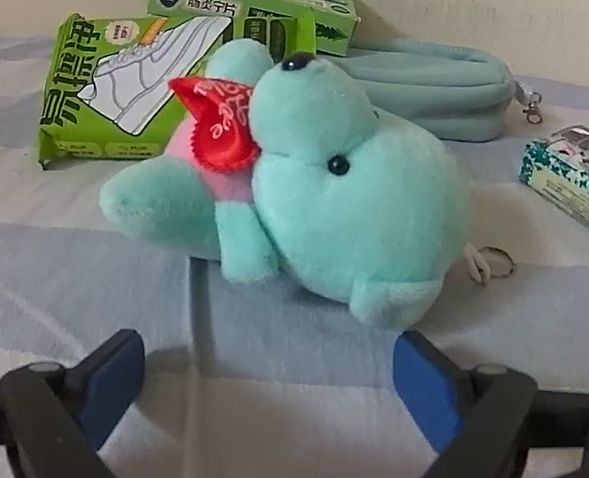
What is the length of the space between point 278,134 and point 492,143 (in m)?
0.171

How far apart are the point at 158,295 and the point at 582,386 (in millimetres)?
136

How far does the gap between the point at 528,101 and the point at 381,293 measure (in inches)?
8.15

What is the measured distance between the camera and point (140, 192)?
15.1 centimetres

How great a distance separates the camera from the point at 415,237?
5.93 inches

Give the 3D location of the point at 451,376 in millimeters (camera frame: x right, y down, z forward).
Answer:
(31, 27, 109)

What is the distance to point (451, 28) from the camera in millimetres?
380

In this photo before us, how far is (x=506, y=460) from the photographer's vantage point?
0.074 metres

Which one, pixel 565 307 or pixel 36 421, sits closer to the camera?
pixel 36 421

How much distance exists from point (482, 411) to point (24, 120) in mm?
255

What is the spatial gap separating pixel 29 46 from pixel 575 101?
37.7cm

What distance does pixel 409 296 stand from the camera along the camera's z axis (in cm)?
15.3

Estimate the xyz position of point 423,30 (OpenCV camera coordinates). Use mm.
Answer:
(93, -147, 382)

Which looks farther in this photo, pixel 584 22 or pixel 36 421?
pixel 584 22

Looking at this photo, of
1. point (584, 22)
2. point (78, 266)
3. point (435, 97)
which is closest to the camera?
point (78, 266)

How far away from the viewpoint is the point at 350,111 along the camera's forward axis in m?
0.150

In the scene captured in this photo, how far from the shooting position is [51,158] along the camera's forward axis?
0.746ft

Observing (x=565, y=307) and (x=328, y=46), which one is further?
(x=328, y=46)

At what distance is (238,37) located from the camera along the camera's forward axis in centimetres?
24.3

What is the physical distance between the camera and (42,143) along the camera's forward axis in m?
0.221

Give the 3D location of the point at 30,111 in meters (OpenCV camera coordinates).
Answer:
(-0.136, -0.065, 0.268)

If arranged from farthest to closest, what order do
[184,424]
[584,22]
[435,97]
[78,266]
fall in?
[584,22]
[435,97]
[78,266]
[184,424]

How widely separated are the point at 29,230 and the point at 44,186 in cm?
3.0
